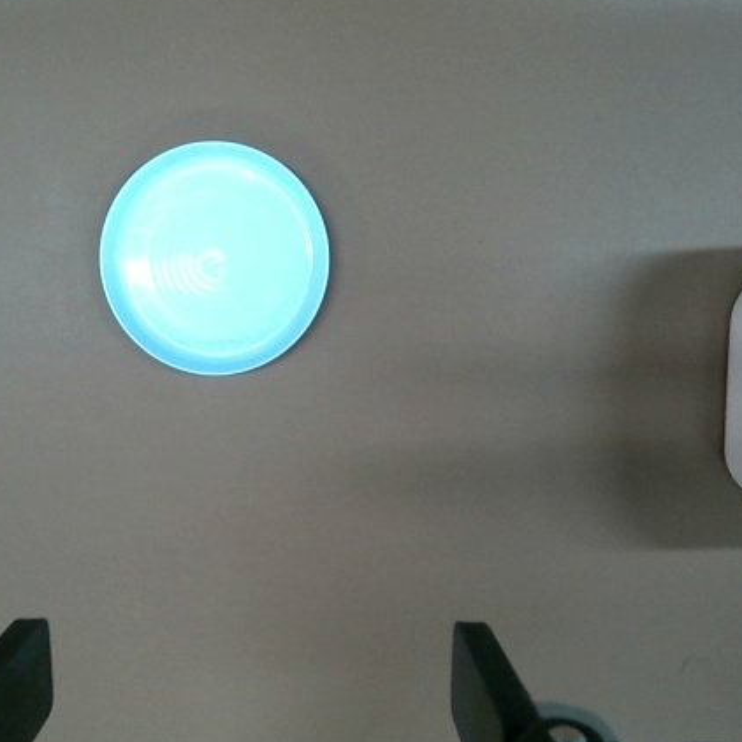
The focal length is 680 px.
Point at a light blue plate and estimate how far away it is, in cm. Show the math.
Position in the image: (215, 255)
Endpoints: (214, 143), (214, 373)
Apparent size = 373 − 143 = 230 px
True size ≈ 18.4 cm
Depth = focal length × true size / apparent size = 680 × 18.4 / 230 = 54.4 cm
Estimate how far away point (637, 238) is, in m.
0.561
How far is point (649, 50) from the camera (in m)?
0.541
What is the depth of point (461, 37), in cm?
54.1
